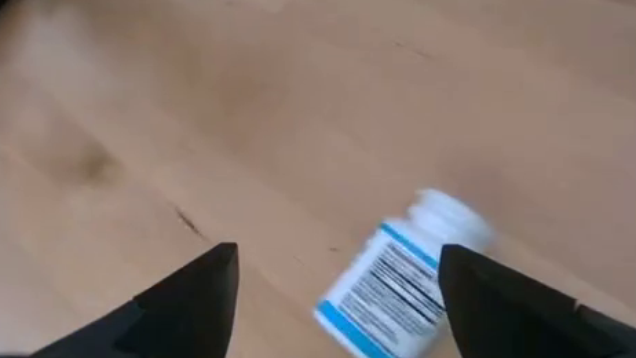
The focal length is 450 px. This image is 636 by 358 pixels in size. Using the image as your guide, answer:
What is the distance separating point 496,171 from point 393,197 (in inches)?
2.17

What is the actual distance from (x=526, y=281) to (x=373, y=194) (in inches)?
6.66

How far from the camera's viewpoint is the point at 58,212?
1.006ft

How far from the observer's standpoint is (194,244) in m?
0.273

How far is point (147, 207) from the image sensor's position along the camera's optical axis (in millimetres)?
289

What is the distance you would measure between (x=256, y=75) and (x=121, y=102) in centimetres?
10.4

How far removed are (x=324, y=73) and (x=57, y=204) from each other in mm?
207

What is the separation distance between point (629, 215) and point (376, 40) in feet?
0.535

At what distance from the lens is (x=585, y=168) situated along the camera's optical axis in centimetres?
22.8

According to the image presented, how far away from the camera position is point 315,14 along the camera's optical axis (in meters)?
0.294

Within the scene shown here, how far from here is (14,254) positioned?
308 mm

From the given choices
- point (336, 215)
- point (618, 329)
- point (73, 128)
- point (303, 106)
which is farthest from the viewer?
point (73, 128)

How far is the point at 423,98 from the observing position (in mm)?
260

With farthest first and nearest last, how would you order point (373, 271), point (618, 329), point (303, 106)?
point (303, 106) > point (373, 271) > point (618, 329)

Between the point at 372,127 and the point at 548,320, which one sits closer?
the point at 548,320

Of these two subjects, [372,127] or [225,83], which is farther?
[225,83]

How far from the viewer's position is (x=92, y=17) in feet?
1.139

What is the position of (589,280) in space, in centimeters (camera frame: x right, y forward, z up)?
(12.8, 21.5, -4.8)

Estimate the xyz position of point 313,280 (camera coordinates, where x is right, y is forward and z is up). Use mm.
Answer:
(-3, 249, -56)

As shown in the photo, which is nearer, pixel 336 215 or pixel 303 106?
pixel 336 215

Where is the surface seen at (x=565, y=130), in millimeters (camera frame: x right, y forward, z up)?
(127, 236, 25)

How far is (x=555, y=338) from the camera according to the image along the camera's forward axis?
2.64 inches

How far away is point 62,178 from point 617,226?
339 millimetres
